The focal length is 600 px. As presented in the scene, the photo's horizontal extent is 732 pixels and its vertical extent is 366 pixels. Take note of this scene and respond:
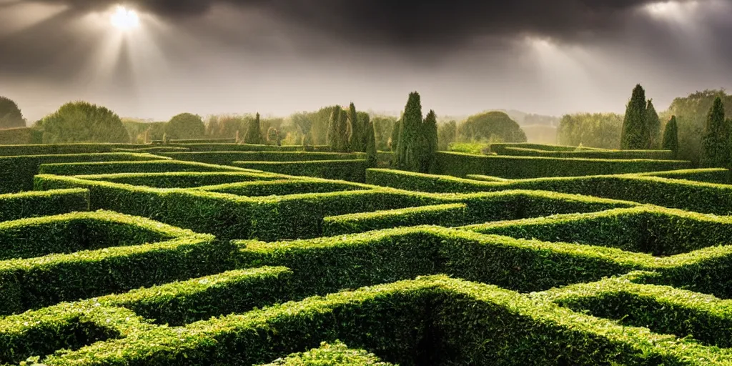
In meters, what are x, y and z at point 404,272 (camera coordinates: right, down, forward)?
(0.64, 1.47, 9.87)

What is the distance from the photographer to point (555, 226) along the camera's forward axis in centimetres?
1120

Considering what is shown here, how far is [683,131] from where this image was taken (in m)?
40.4

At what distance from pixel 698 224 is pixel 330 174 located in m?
15.6

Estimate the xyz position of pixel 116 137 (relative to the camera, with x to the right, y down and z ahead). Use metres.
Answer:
(-21.61, -3.93, 52.22)

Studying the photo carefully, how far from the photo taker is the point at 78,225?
11508 mm

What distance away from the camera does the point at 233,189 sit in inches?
590

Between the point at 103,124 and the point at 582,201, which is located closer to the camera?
the point at 582,201

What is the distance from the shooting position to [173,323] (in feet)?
23.3

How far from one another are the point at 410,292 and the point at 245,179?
11892mm

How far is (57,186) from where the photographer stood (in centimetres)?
1608

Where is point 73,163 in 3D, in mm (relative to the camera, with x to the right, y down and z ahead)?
(-10169, -683, 20969)

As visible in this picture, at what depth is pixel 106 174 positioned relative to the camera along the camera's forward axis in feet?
64.6

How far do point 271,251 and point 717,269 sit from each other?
6.54m

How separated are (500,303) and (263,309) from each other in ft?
8.51

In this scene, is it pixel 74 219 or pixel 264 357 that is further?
pixel 74 219

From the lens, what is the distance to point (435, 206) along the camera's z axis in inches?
486

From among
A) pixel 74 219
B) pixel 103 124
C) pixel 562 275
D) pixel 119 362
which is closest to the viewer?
pixel 119 362

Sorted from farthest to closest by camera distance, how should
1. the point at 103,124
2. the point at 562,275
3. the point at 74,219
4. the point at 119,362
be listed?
the point at 103,124
the point at 74,219
the point at 562,275
the point at 119,362

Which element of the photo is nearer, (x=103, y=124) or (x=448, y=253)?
(x=448, y=253)

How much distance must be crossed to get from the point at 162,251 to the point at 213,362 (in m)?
3.74

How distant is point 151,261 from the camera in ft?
29.5

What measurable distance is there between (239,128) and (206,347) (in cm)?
6153
